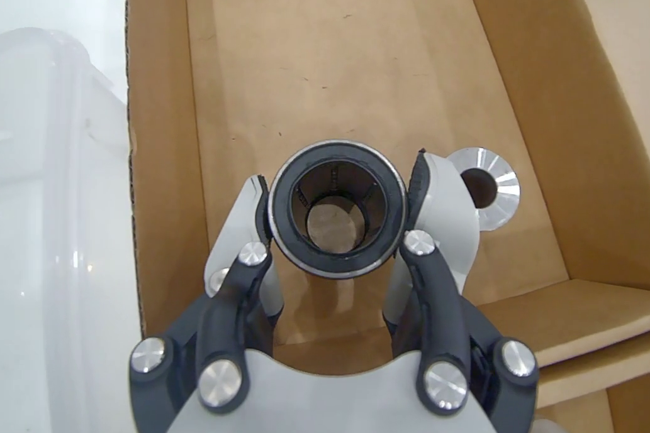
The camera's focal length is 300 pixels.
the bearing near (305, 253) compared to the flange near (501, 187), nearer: the bearing
